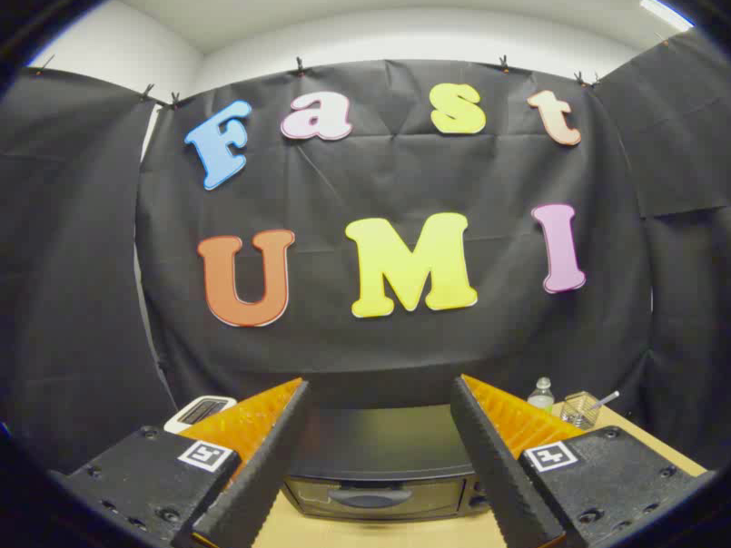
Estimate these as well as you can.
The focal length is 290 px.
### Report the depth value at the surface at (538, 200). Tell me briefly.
The surface at (538, 200) sits about 31.3 inches away.

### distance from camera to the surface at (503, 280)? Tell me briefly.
Looks like 30.3 inches.

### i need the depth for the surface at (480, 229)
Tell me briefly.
About 31.2 inches.

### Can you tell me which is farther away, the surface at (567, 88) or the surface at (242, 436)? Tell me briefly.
The surface at (567, 88) is farther.

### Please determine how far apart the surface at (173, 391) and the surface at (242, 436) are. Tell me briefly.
39.5 inches

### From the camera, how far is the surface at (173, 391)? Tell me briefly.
Estimated at 30.1 inches.

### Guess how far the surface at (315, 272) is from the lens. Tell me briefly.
Roughly 31.2 inches.

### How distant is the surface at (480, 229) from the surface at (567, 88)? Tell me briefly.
That's roughly 41.1 inches.

